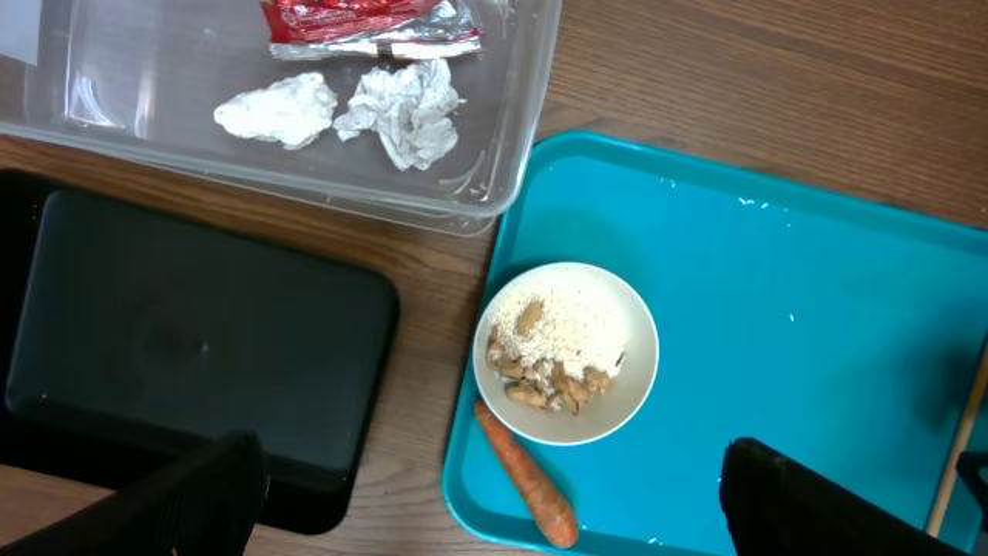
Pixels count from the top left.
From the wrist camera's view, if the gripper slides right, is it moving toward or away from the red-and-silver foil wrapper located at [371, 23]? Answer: away from
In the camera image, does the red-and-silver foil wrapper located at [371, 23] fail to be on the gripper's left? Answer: no
